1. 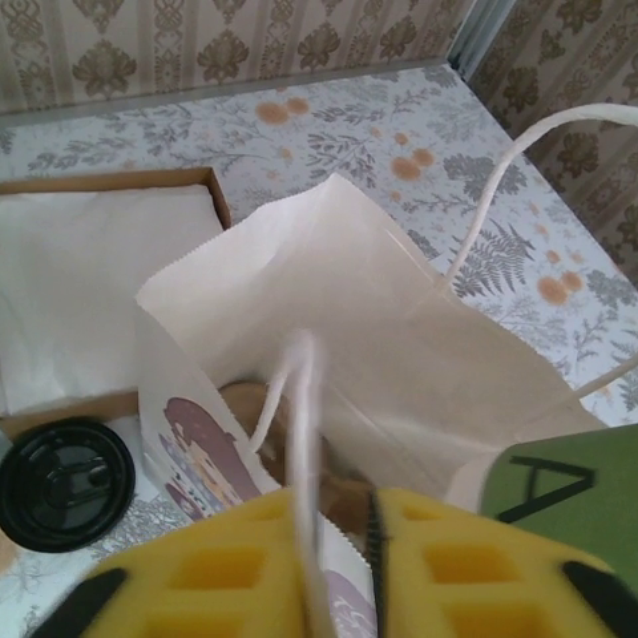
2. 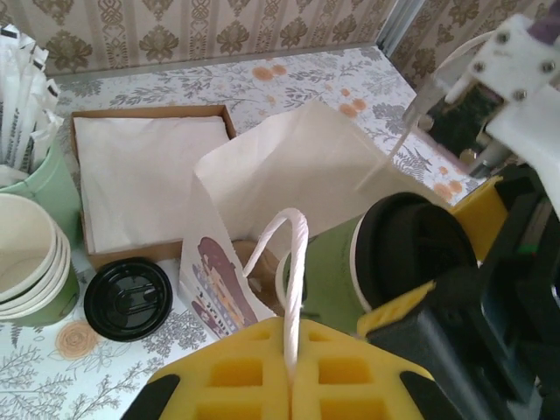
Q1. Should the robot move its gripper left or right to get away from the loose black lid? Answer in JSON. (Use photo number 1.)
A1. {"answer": "right"}

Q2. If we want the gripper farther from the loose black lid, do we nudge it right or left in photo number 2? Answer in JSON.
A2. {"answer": "right"}

